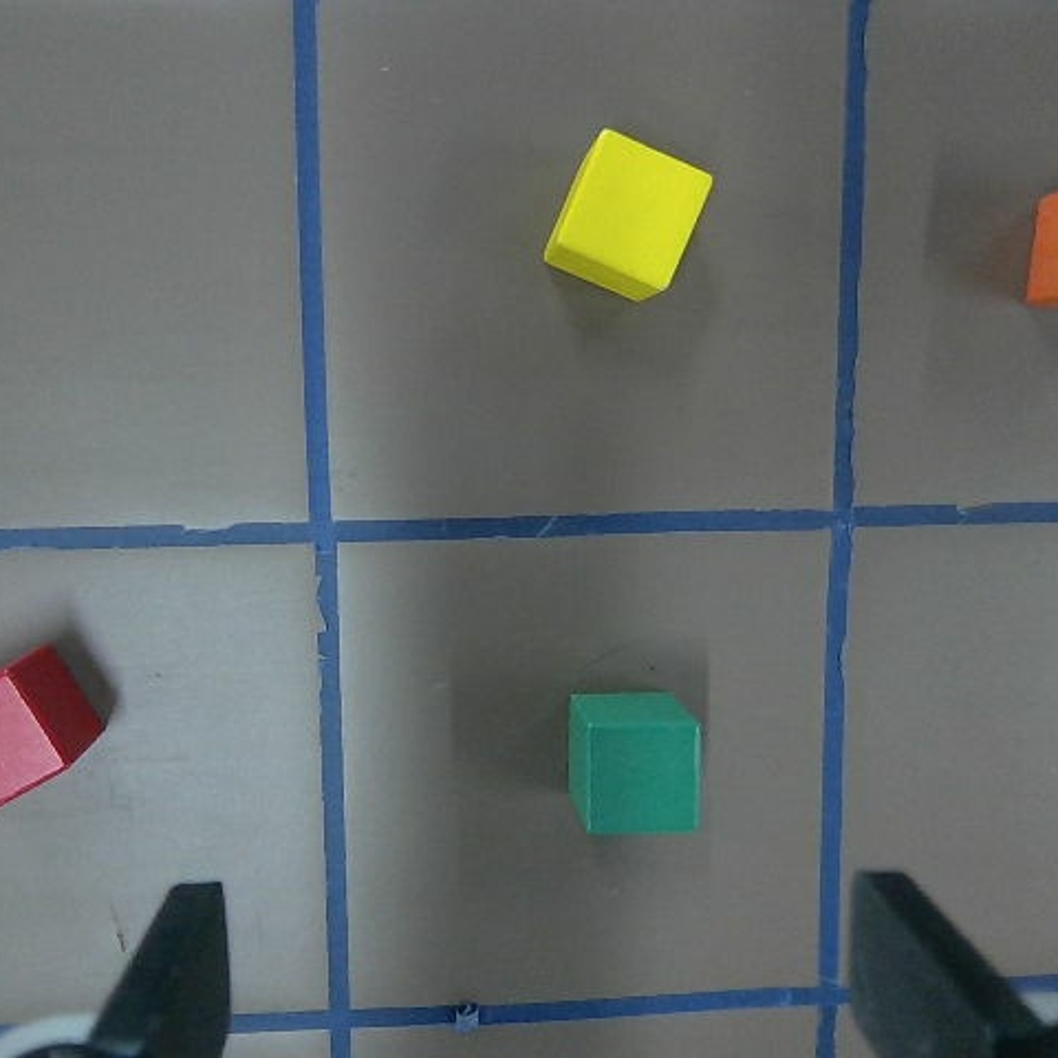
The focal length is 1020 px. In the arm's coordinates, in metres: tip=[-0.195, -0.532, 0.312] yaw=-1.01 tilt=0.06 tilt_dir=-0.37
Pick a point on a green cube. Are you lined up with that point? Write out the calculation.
Green cube: at (633, 743)
Spot straight below the gripper: (449, 605)
Offset right in the image ≈ 0.075 m
Offset up in the image ≈ -0.054 m
Image right, in the arm's axes = (cos(yaw), sin(yaw)) = (cos(-1.01), sin(-1.01)) = (0.532, -0.847)
Image up, in the arm's axes = (-sin(yaw), cos(yaw)) = (0.847, 0.532)
Move = offset right × image right + offset up × image up = 0.075 × (0.532, -0.847) + (-0.054) × (0.847, 0.532) = (-0.006, -0.092) m
New position = tip + move = (-0.195, -0.532) + (-0.006, -0.092) = (-0.201, -0.624) m
Distance to move = √((-0.006)² + (-0.092)²) = 0.092 m
Lined up (within 0.02 m)? 0.092 ≥ 0.02, so no
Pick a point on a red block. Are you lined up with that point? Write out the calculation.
Red block: at (20, 726)
Spot straight below the gripper: (449, 605)
Offset right in the image ≈ -0.180 m
Offset up in the image ≈ -0.039 m
Image right, in the arm's axes = (cos(yaw), sin(yaw)) = (cos(-1.01), sin(-1.01)) = (0.532, -0.847)
Image up, in the arm's axes = (-sin(yaw), cos(yaw)) = (0.847, 0.532)
Move = offset right × image right + offset up × image up = -0.180 × (0.532, -0.847) + (-0.039) × (0.847, 0.532) = (-0.129, 0.132) m
New position = tip + move = (-0.195, -0.532) + (-0.129, 0.132) = (-0.324, -0.400) m
Distance to move = √((-0.129)² + 0.132²) = 0.185 m
Lined up (within 0.02 m)? 0.185 ≥ 0.02, so no
